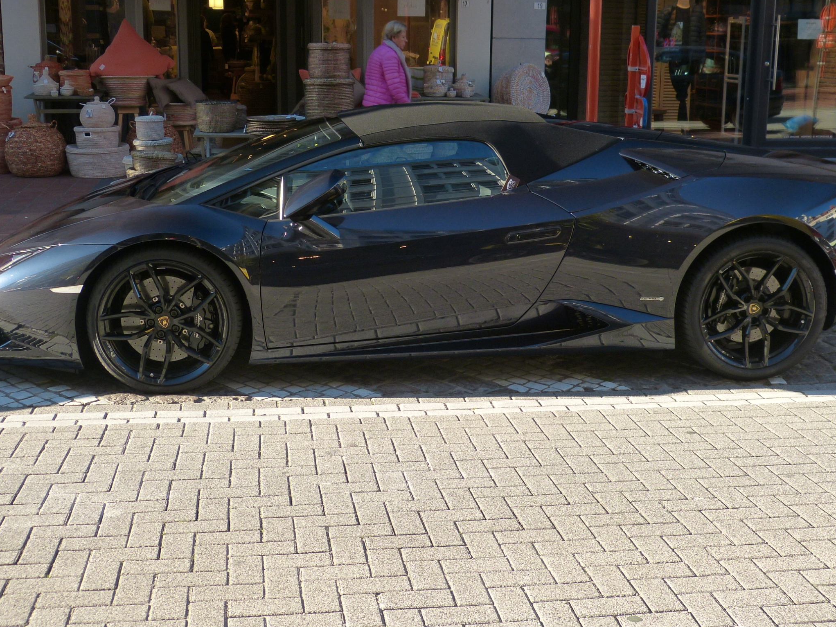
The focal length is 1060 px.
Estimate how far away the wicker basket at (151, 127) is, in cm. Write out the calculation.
Opposite edges: (135, 126), (164, 126)
Physical size: about 24.5 cm
Size in pixels = 164 - 135 = 29 px
Depth = focal length * physical size / size in pixels = 1060 * 24.5 / 29 = 895.5 cm
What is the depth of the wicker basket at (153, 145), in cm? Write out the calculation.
Opposite edges: (133, 141), (171, 144)
Physical size: about 32.7 cm
Size in pixels = sqrt((171 - 133)^2 + (144 - 141)^2) = 38 px
Depth = focal length * physical size / size in pixels = 1060 * 32.7 / 38 = 912.2 cm
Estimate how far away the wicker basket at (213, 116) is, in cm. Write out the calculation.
Opposite edges: (196, 116), (236, 116)
Physical size: about 35.7 cm
Size in pixels = 236 - 196 = 40 px
Depth = focal length * physical size / size in pixels = 1060 * 35.7 / 40 = 946.0 cm
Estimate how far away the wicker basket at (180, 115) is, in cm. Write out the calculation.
Opposite edges: (164, 112), (196, 112)
Physical size: about 33.8 cm
Size in pixels = 196 - 164 = 32 px
Depth = focal length * physical size / size in pixels = 1060 * 33.8 / 32 = 1119.6 cm
